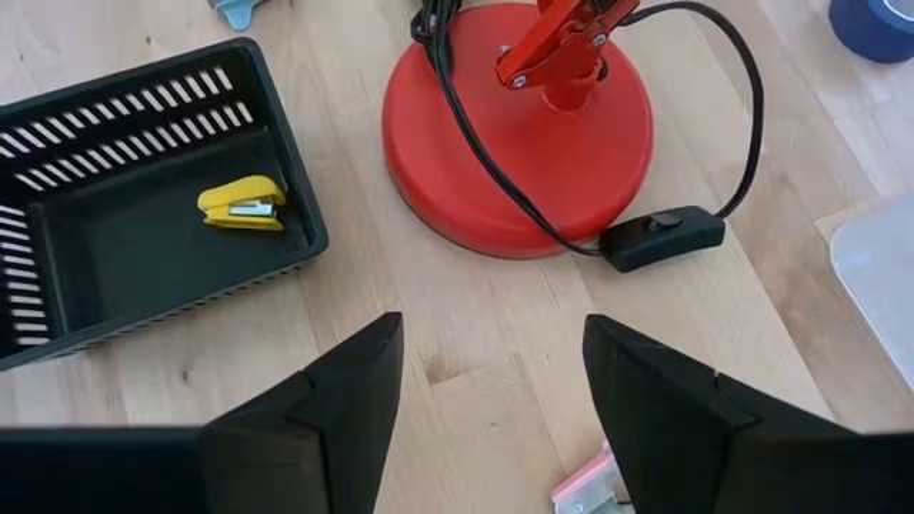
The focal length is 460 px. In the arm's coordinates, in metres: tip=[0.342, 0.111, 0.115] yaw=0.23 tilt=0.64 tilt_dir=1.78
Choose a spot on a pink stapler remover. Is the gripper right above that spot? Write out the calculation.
Pink stapler remover: pixel (593, 484)
Where the gripper would land: (471, 363)
Error right in the image ≈ 0.058 m
Error up in the image ≈ -0.057 m
Image right, in the arm's axes = (cos(yaw), sin(yaw)) = (cos(0.23), sin(0.23)) = (0.974, 0.228)
Image up, in the arm's axes = (-sin(yaw), cos(yaw)) = (-0.228, 0.974)
Move = error right · image right + error up · image up = 0.058 · (0.974, 0.228) + (-0.057) · (-0.228, 0.974) = (0.069, -0.042) m
Target = tip + move = (0.342, 0.111) + (0.069, -0.042) = (0.411, 0.069) m
Length of the move = √(0.069² + (-0.042)²) = 0.081 m
Lined up (within 0.02 m)? 0.081 ≥ 0.02, so no
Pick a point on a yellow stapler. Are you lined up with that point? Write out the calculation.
Yellow stapler: pixel (244, 203)
Where the gripper would land: (471, 363)
Error right in the image ≈ -0.114 m
Error up in the image ≈ 0.077 m
Image right, in the arm's axes = (cos(yaw), sin(yaw)) = (cos(0.23), sin(0.23)) = (0.974, 0.228)
Image up, in the arm's axes = (-sin(yaw), cos(yaw)) = (-0.228, 0.974)
Move = error right · image right + error up · image up = -0.114 · (0.974, 0.228) + 0.077 · (-0.228, 0.974) = (-0.129, 0.049) m
Target = tip + move = (0.342, 0.111) + (-0.129, 0.049) = (0.213, 0.160) m
Length of the move = √((-0.129)² + 0.049²) = 0.138 m
Lined up (within 0.02 m)? 0.138 ≥ 0.02, so no
